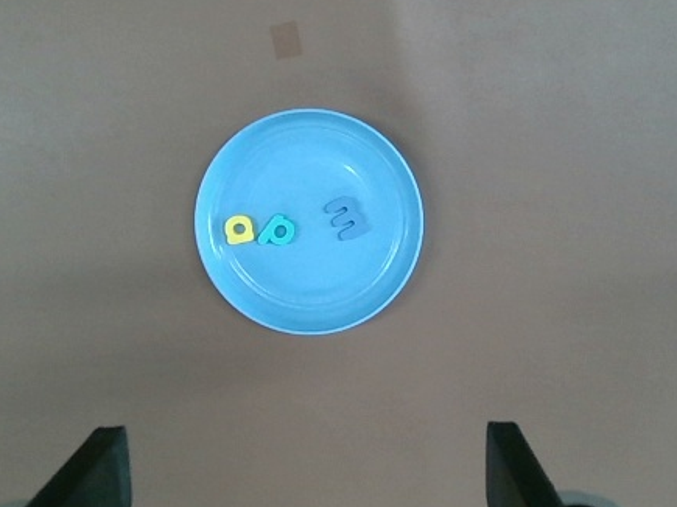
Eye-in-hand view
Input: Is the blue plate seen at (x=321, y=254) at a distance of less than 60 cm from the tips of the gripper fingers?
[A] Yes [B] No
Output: A
